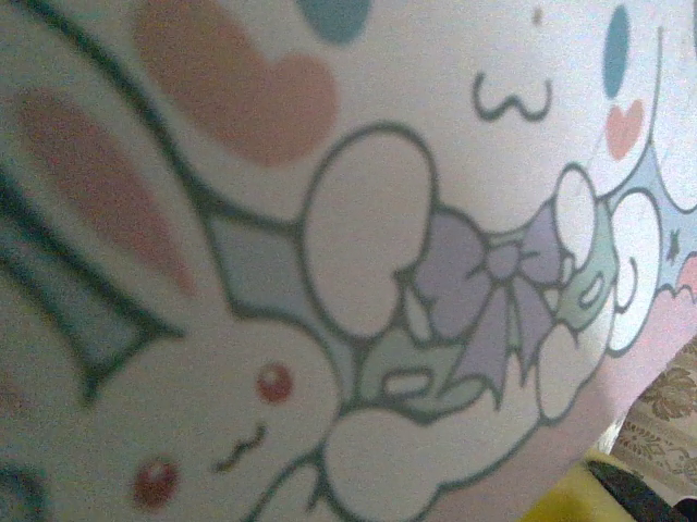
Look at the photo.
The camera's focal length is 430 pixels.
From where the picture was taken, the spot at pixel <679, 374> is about 20.7 inches away.
